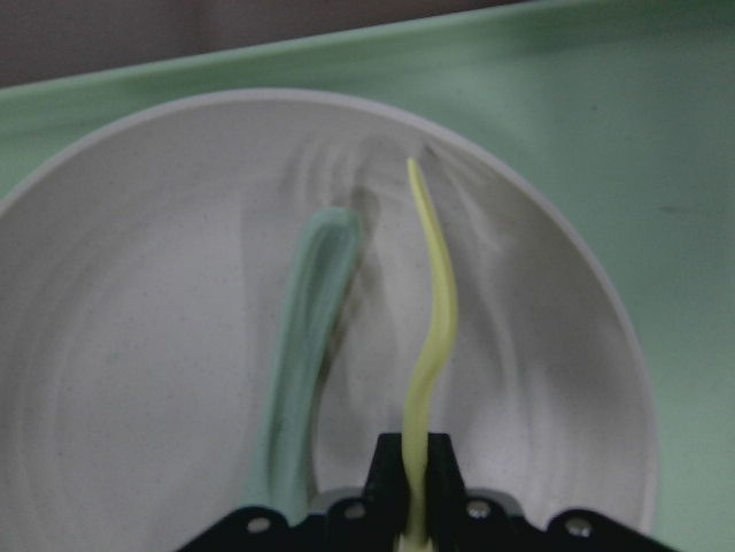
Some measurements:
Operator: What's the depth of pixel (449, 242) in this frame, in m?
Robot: 0.154 m.
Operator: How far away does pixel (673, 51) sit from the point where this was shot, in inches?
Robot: 6.3 in.
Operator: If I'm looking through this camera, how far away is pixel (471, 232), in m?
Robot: 0.150 m.
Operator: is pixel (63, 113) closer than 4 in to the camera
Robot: No.
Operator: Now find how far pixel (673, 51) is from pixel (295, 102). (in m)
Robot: 0.115 m.
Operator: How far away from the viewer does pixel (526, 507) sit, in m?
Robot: 0.165 m.
